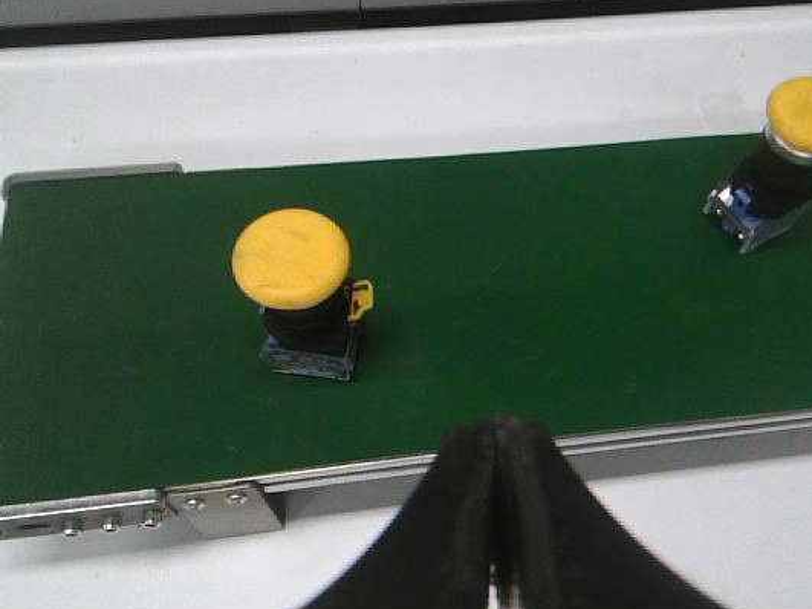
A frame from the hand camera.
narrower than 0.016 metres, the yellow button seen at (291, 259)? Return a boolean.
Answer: false
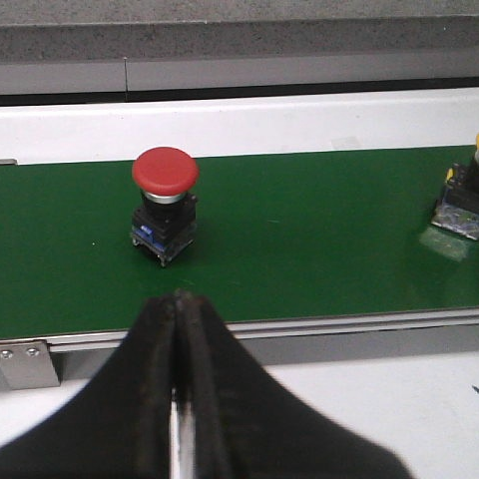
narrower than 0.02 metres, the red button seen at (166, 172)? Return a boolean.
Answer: false
